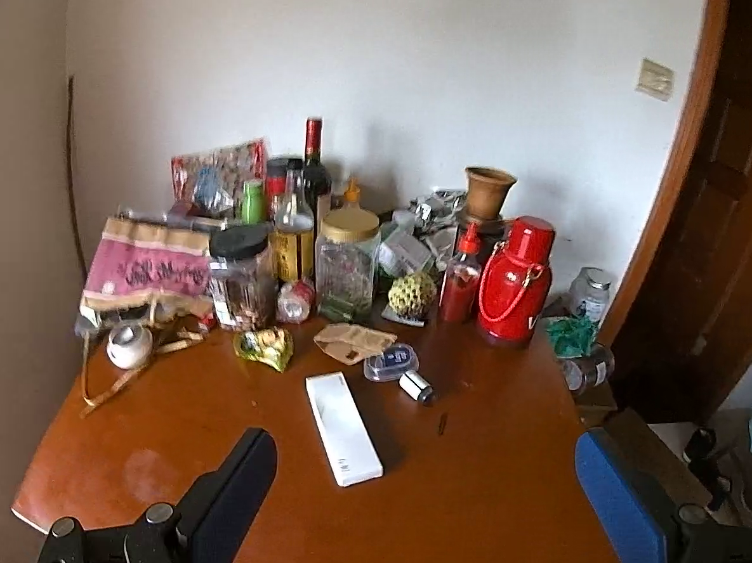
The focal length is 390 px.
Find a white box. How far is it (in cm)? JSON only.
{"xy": [349, 447], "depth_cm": 41.8}
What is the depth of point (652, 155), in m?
0.73
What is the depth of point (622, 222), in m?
0.85
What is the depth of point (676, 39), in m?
0.54
